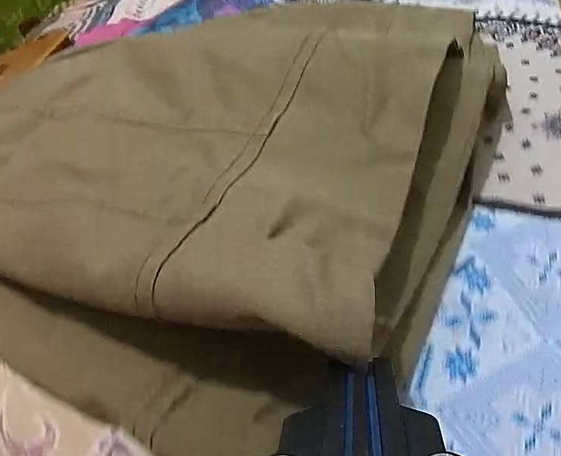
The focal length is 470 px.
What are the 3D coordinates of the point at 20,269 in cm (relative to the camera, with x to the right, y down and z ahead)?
(-10.2, 1.4, 16.4)

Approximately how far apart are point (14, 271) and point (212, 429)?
0.100m

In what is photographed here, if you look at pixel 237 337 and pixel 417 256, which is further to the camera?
pixel 417 256

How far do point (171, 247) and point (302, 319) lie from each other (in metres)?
0.051

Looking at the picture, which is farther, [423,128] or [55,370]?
[423,128]

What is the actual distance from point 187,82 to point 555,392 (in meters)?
0.211

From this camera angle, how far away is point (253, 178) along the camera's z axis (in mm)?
171

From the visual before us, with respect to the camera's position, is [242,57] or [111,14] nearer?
[242,57]

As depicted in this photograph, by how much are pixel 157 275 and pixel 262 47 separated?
0.138 metres

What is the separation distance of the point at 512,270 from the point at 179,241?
13.3cm

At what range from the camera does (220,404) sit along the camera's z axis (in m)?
0.140

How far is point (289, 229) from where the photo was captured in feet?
0.489

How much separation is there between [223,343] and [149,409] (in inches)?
1.31

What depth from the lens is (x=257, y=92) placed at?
0.688ft

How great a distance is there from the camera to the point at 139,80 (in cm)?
23.7

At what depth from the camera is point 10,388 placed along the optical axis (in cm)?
15.0

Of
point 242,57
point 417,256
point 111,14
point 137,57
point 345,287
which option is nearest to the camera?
point 345,287

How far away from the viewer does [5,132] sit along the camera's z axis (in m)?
0.227

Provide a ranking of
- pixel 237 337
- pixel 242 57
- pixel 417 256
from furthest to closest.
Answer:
pixel 242 57, pixel 417 256, pixel 237 337

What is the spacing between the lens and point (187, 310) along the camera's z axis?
135 mm

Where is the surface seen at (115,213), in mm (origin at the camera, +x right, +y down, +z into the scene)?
(-61, -6, 166)

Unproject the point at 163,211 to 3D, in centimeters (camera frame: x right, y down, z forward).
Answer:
(-4.2, -0.6, 16.4)

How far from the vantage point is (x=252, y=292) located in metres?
0.128
